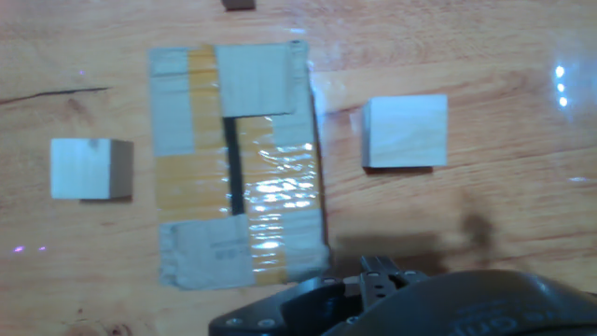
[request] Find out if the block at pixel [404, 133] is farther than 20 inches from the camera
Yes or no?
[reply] No.
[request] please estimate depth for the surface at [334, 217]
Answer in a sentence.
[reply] I'd say 15.7 inches.
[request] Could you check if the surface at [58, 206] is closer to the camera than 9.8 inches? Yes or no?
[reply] No.
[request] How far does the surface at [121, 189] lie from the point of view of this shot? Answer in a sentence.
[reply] The camera is 14.8 inches from the surface at [121, 189].
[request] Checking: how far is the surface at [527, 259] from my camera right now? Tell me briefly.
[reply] 15.6 inches, roughly.
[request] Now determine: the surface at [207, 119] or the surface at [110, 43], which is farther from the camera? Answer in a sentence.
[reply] The more distant is the surface at [110, 43].
